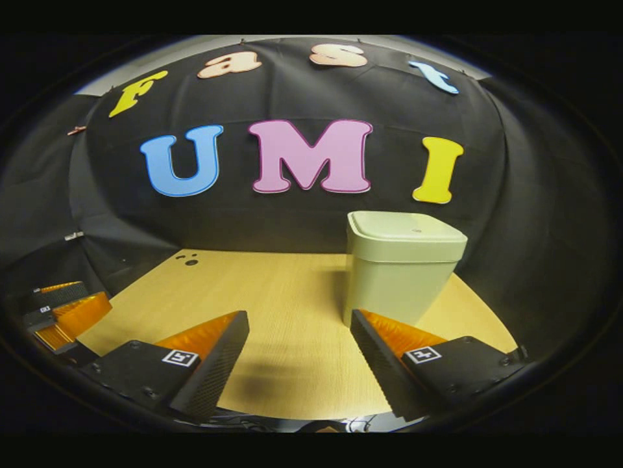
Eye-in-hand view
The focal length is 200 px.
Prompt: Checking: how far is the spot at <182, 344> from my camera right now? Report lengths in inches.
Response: 2.8 in

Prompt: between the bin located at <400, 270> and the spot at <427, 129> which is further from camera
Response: the spot at <427, 129>

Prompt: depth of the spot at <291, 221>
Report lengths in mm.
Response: 686 mm

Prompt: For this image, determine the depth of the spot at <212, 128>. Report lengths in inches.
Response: 17.8 in

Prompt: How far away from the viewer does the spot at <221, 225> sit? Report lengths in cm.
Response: 68.3 cm

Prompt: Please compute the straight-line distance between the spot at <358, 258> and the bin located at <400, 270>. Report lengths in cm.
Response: 7.8 cm

